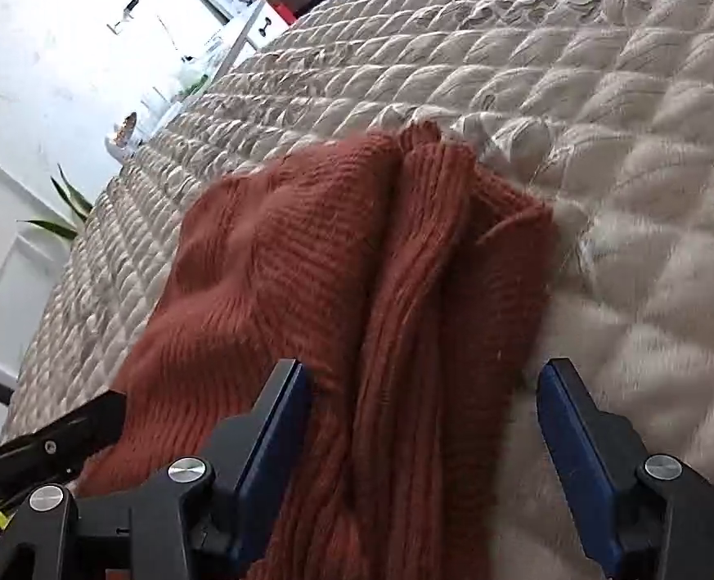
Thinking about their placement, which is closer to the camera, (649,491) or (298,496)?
(649,491)

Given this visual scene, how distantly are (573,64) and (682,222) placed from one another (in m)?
0.091

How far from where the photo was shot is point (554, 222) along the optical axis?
0.458 feet

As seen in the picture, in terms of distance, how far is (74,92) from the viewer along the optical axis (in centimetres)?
175.6

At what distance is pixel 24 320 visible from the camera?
4.538ft

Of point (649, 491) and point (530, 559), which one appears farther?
point (530, 559)

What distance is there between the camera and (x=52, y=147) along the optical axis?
64.04 inches

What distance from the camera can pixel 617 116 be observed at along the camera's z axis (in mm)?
143

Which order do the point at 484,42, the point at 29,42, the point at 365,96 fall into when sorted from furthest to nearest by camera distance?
the point at 29,42 → the point at 365,96 → the point at 484,42

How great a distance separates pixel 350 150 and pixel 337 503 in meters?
0.119

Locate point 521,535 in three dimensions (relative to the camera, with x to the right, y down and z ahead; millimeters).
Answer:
(36, 58, 103)

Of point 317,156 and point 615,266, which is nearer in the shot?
point 615,266

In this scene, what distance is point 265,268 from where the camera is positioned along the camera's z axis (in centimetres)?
16.0

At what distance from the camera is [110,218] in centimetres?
50.7

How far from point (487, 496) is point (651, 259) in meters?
0.074

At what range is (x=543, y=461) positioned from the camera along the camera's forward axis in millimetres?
109

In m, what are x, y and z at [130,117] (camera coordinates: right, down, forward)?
(-0.883, -0.628, 1.695)

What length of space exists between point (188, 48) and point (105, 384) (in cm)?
263.7

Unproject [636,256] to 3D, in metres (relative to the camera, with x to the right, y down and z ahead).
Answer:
(0.073, -0.008, 0.117)

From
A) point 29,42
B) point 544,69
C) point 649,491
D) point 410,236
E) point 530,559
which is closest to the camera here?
point 649,491

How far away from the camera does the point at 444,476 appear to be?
0.367 feet

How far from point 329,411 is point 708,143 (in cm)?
12.9
